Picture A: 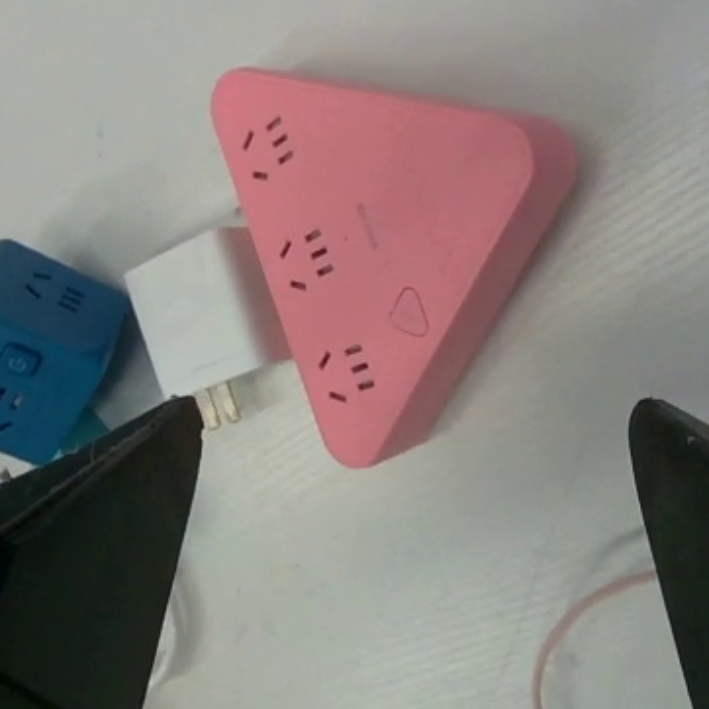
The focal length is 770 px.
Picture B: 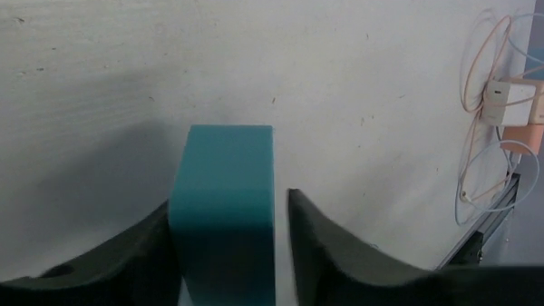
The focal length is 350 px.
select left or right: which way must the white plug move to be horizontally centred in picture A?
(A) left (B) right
(B)

